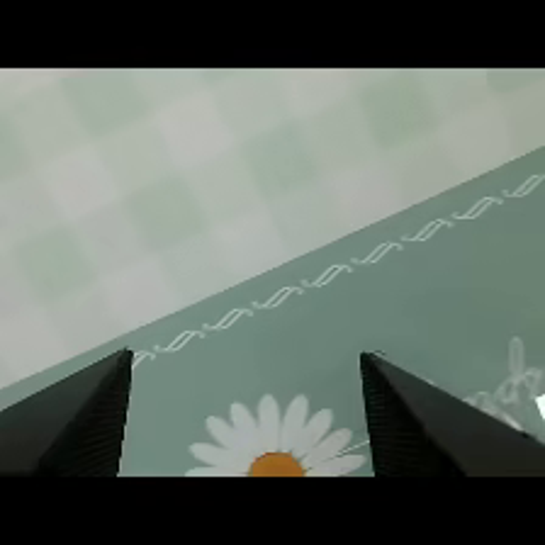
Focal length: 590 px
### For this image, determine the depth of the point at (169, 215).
0.360 m

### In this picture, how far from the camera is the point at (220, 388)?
0.381 m

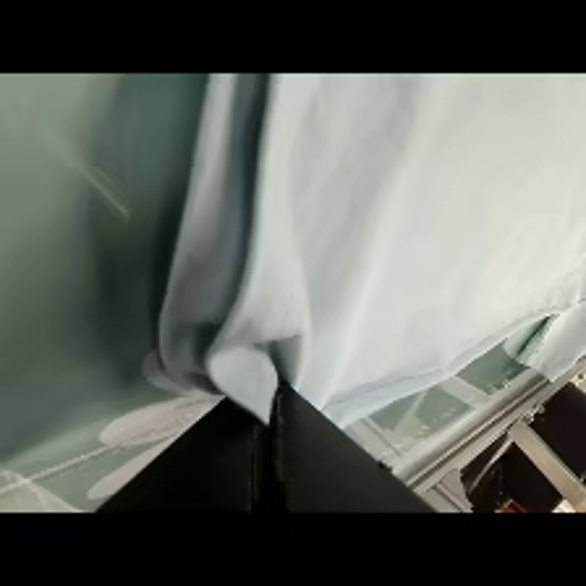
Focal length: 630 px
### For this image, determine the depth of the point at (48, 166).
0.092 m

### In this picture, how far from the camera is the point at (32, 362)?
0.115 m

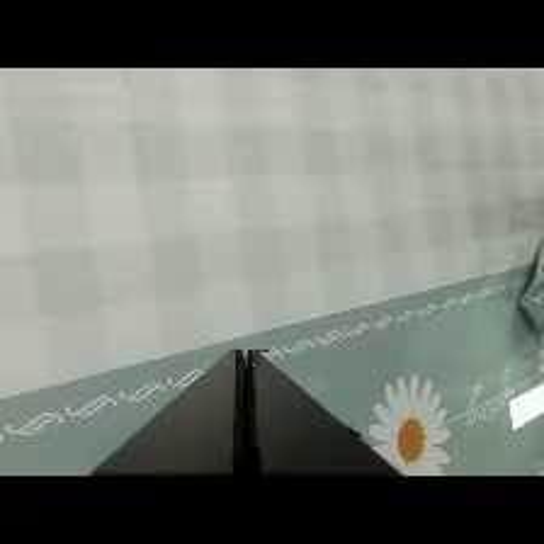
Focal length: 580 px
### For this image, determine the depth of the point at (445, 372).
0.570 m

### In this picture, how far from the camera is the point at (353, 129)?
0.519 m

